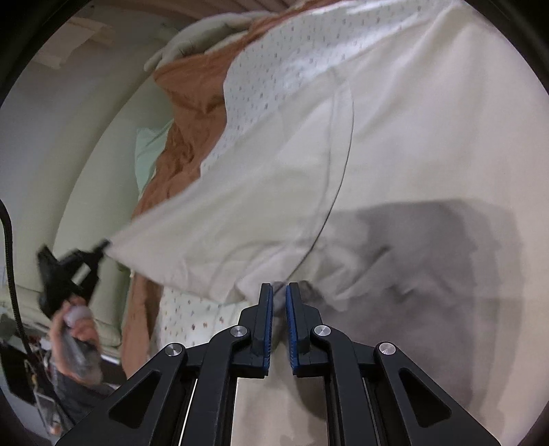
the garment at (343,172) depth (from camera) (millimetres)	157
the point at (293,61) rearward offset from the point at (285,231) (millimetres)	122
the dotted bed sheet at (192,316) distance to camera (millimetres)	222
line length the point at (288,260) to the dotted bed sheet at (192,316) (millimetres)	149
